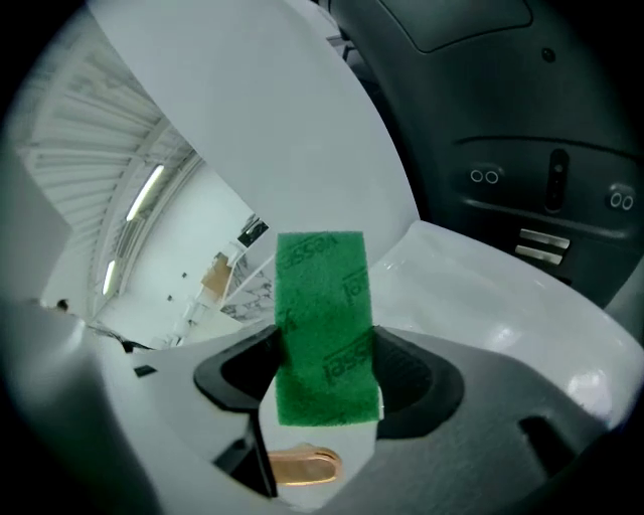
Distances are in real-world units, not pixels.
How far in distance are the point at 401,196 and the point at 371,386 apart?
0.278 meters

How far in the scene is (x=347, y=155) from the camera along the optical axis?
19.0 cm

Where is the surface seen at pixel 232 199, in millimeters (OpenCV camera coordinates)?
(-2049, -1228, 3046)

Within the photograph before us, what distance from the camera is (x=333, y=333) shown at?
3.44 inches

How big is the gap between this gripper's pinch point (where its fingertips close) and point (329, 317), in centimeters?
2.4

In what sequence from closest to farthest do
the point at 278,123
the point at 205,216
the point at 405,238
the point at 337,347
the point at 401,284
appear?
the point at 337,347 → the point at 278,123 → the point at 401,284 → the point at 405,238 → the point at 205,216

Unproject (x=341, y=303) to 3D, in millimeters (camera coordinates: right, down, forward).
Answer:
(12, 31, 92)

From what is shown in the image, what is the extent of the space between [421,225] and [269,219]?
0.784 ft

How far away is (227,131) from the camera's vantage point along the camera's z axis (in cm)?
13.2

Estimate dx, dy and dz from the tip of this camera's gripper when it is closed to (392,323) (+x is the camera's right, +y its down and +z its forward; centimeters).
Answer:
(10.8, 4.8, 9.1)

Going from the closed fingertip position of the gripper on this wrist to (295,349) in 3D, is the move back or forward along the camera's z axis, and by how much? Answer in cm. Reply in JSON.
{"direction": "back", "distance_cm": 2.1}

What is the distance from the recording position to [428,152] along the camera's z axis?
21.1 centimetres

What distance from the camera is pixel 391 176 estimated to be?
0.225 m

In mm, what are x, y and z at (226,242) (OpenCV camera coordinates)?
(-2355, -263, 3346)

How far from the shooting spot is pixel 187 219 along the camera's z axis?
2943 millimetres

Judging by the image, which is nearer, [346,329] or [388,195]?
[346,329]

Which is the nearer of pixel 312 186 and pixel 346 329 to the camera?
pixel 346 329

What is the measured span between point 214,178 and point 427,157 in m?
4.087

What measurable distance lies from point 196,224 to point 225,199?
3.227 feet

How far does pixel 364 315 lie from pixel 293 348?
1.96 inches

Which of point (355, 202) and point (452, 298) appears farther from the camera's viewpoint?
point (355, 202)

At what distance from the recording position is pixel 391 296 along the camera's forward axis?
21.0cm

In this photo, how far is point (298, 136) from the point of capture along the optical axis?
161 mm

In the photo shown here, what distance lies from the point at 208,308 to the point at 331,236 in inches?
184.90

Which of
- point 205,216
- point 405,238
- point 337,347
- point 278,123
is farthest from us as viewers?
point 205,216

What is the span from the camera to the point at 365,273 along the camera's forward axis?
0.314 feet

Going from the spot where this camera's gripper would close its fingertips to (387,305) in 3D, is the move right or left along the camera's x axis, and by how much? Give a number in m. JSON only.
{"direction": "right", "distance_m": 0.102}
